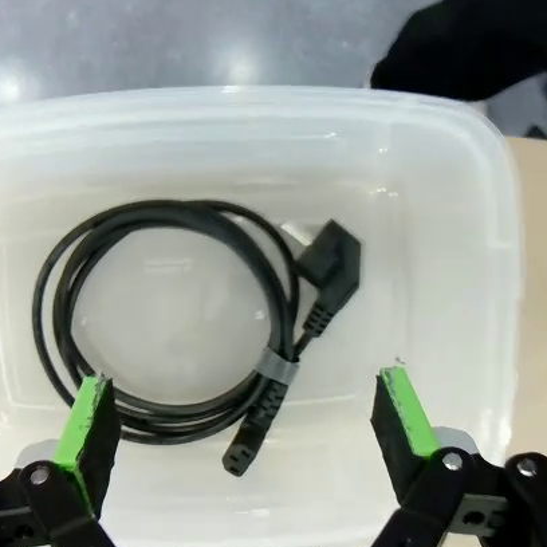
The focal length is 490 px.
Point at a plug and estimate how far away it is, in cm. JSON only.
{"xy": [330, 262], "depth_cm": 26.1}
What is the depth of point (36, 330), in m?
0.28
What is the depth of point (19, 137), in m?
0.20
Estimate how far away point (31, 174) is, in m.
0.27
